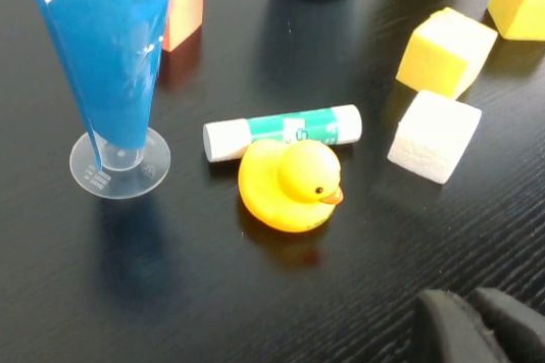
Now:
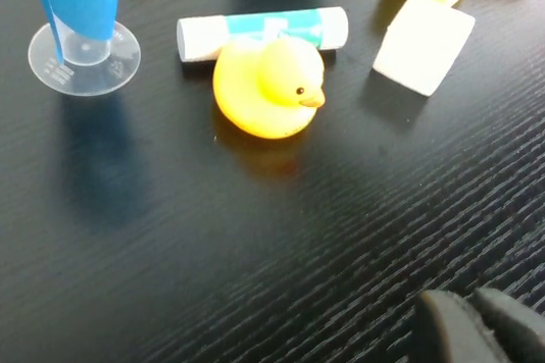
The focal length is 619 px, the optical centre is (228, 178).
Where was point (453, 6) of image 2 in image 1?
[460, 97]
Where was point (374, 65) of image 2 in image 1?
[388, 157]
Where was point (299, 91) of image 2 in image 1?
[318, 190]
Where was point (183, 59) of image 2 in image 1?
[210, 160]
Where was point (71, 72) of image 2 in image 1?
[109, 178]
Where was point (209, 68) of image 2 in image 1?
[234, 167]
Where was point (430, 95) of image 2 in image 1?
[444, 183]
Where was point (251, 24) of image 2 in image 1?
[271, 125]
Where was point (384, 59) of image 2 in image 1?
[397, 152]
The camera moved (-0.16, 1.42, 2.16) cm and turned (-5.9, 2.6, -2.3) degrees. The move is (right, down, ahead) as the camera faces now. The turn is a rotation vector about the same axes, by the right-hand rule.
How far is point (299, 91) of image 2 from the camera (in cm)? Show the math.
In image 1: (318, 190)
Lens distortion: small
With the camera's turn undone = (318, 190) rotated by (5.9, -2.6, 2.3) degrees = (290, 129)
Shift in y = 129 - 91 = 38 px
Pixels from centre = 129 - 178 = -49 px
Depth = (focal length · move down - pixels from centre · move ahead) / shift = (619 · 1.42 - (-49) · 2.16) / 38 = (878.98 - (-105.84)) / 38 = 984.82 / 38 = 25.9 cm
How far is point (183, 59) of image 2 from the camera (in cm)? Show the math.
In image 1: (210, 160)
Lens distortion: small
With the camera's turn undone = (210, 160) rotated by (5.9, -2.6, 2.3) degrees = (184, 94)
Shift in y = 94 - 59 = 35 px
Pixels from centre = 94 - 178 = -84 px
Depth = (focal length · move down - pixels from centre · move ahead) / shift = (619 · 1.42 - (-84) · 2.16) / 35 = (878.98 - (-181.44)) / 35 = 1060.42 / 35 = 30.3 cm
